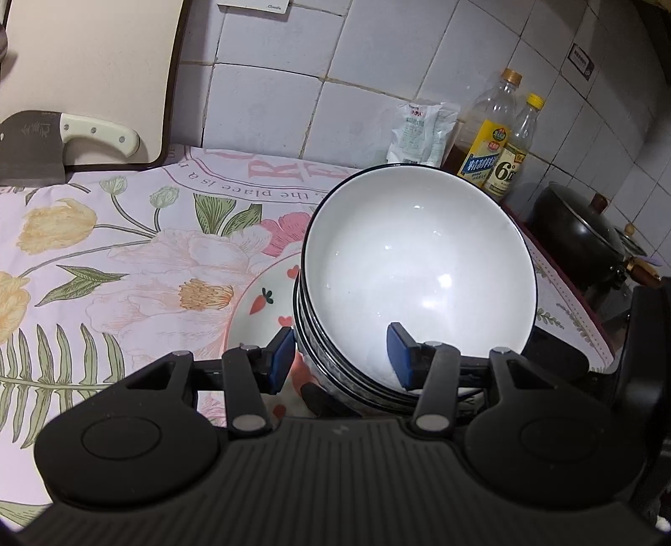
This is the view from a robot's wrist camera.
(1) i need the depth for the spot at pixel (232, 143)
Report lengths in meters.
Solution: 0.405 meters.
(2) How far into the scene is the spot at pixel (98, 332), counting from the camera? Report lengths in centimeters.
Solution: 17.5 centimeters.
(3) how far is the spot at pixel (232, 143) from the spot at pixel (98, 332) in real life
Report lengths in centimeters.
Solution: 31.7 centimeters.
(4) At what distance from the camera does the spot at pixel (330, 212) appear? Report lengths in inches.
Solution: 6.0 inches.
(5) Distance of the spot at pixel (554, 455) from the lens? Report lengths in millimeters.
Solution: 42 millimeters.
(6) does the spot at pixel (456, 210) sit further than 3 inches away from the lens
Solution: Yes.
